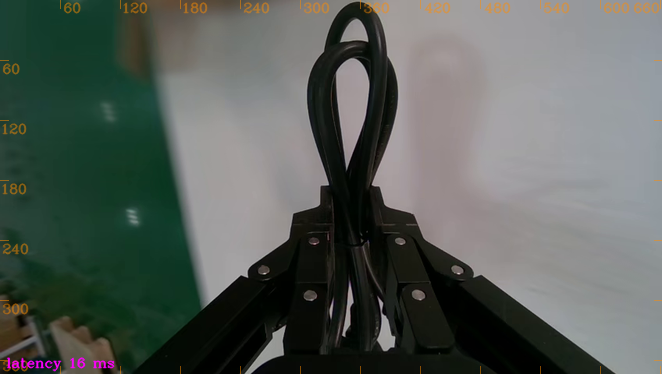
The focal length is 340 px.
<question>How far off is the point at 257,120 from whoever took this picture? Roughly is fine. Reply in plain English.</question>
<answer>The point at 257,120 sits about 28 centimeters away.</answer>
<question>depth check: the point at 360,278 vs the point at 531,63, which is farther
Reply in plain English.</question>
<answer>It's the point at 531,63.</answer>
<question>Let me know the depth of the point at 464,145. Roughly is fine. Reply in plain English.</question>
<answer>Maybe 21 centimeters.</answer>
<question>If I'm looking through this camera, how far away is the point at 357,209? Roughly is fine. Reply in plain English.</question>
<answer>About 15 centimeters.</answer>
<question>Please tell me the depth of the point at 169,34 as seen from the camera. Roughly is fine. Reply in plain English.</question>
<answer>Looks like 30 centimeters.</answer>
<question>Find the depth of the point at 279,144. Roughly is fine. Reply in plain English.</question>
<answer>Maybe 28 centimeters.</answer>
